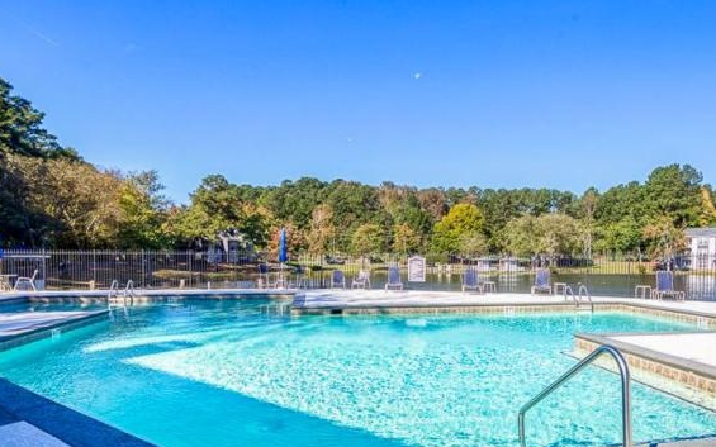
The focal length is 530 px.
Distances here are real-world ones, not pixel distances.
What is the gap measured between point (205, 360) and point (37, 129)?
2978 centimetres

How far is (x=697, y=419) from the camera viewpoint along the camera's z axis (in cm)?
481

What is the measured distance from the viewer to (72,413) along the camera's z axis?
4277 mm

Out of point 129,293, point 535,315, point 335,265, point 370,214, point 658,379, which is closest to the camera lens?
point 658,379

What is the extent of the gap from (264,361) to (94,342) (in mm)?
3721

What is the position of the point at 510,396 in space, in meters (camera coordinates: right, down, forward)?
(1.80, 2.05, 6.00)

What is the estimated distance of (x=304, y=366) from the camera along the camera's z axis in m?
7.88

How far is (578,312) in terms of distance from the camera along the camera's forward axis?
39.6 feet

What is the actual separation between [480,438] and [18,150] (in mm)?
31515

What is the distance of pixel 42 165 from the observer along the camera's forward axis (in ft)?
79.1

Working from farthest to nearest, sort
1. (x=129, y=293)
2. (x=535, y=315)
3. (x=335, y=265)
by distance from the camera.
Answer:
(x=335, y=265) → (x=129, y=293) → (x=535, y=315)

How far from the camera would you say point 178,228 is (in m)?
29.3

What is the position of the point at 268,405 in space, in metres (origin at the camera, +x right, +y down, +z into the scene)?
(-1.02, 2.10, 6.11)

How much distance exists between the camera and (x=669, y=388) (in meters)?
5.57

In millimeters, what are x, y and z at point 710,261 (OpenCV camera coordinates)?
(27508, 2939, 38812)

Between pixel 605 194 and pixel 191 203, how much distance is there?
45231mm

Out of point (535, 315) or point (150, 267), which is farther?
point (150, 267)

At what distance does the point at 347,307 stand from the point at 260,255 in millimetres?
18951

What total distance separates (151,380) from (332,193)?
1969 inches

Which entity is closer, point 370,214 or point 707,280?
point 707,280

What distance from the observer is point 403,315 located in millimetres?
12278

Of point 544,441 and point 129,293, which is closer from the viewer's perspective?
point 544,441

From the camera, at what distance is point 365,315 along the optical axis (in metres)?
12.3
